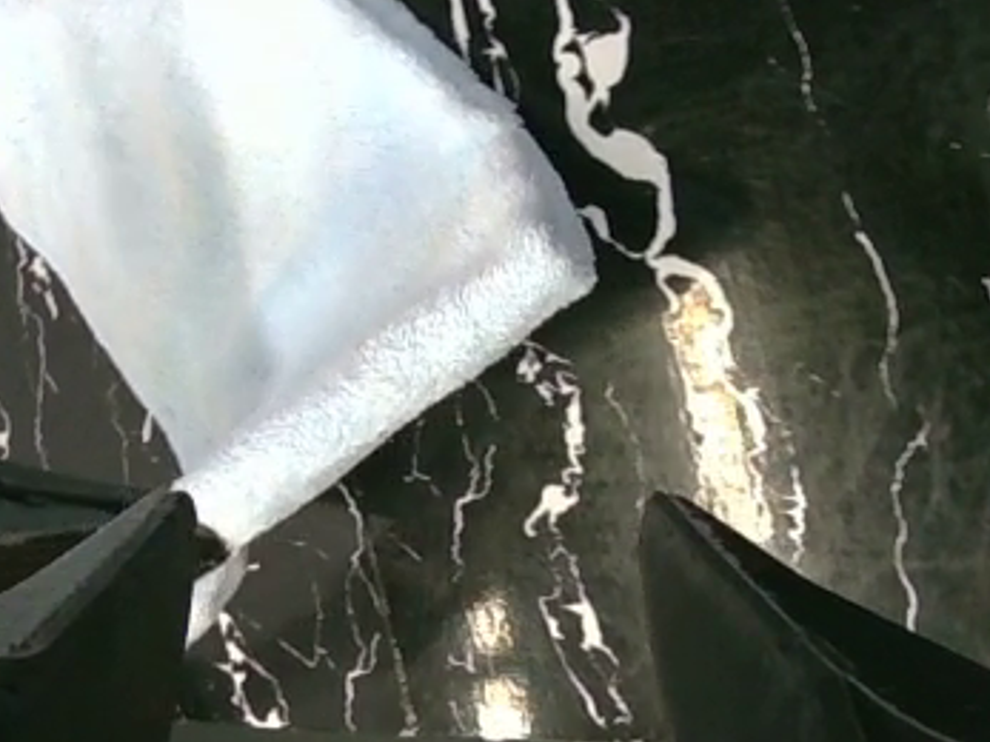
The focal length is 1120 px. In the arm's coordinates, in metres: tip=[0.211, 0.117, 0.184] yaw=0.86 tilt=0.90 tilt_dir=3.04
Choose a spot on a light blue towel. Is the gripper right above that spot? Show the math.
Light blue towel: pixel (281, 198)
Going straight down, the gripper lands at: (814, 353)
Error right in the image: about -0.163 m
Error up in the image: about 0.039 m
Image right, in the arm's axes = (cos(yaw), sin(yaw)) = (cos(0.86), sin(0.86)) = (0.652, 0.758)
Image up, in the arm's axes = (-sin(yaw), cos(yaw)) = (-0.758, 0.652)
Move = error right * image right + error up * image up = -0.163 * (0.652, 0.758) + 0.039 * (-0.758, 0.652) = (-0.136, -0.098) m
New position = tip + move = (0.211, 0.117) + (-0.136, -0.098) = (0.075, 0.019) m
Distance to move = sqrt((-0.136)^2 + (-0.098)^2) = 0.168 m
Lined up (within 0.02 m)? 0.168 >= 0.02, so no
